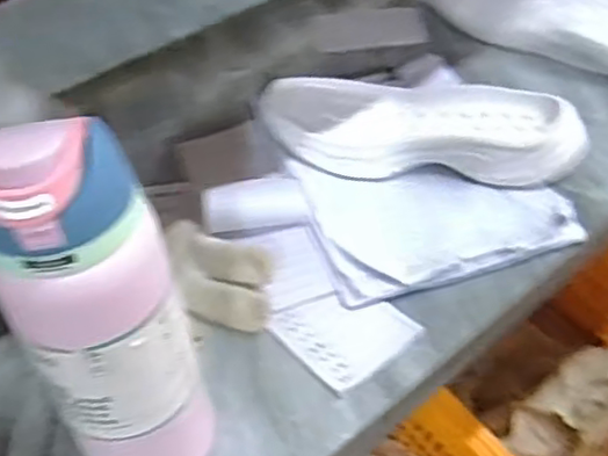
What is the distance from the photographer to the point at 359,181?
0.684 metres

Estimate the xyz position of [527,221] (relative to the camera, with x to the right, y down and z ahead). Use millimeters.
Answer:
(188, -6, 623)

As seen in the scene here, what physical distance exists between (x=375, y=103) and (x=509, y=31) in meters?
0.204

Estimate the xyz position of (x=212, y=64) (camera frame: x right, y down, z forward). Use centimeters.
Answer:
(-10.4, -18.9, 87.9)

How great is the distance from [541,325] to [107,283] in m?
1.178

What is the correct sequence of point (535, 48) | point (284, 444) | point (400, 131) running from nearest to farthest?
point (284, 444), point (400, 131), point (535, 48)

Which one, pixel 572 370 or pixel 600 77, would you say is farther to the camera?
pixel 572 370

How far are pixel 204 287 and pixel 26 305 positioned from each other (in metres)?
0.229

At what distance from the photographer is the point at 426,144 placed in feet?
2.282

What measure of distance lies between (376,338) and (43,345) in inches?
10.12

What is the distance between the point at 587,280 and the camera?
4.369 feet

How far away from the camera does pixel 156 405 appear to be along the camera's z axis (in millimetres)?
440

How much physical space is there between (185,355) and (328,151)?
317 millimetres

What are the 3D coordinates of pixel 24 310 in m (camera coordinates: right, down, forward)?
(-0.137, 0.041, 0.380)

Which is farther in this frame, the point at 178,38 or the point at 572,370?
the point at 572,370

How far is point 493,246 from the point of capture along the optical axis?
61.4cm

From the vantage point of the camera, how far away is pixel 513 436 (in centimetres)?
121.8

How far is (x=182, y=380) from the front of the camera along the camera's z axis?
0.447m

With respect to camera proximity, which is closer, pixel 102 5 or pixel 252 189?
pixel 252 189

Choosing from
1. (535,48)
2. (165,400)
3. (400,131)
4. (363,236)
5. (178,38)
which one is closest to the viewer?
(165,400)

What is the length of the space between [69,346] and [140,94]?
0.492 meters

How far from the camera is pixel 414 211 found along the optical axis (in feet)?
2.147

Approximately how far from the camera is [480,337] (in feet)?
1.894
